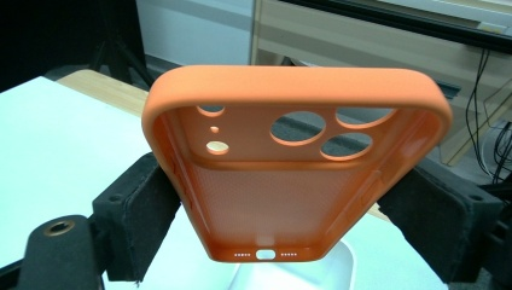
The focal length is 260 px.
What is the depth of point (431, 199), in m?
0.073
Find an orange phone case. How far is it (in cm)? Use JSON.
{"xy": [290, 175], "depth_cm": 8.8}
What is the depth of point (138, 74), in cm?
172.1
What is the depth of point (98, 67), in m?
1.461
